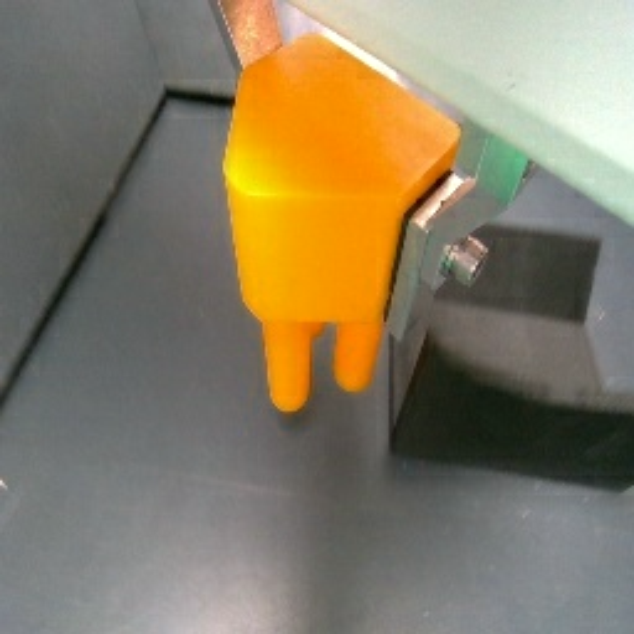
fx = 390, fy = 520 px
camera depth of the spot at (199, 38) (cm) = 33
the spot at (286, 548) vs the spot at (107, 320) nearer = spot at (286, 548)
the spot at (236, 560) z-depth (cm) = 18
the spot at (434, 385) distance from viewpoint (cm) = 16
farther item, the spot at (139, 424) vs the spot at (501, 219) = spot at (501, 219)
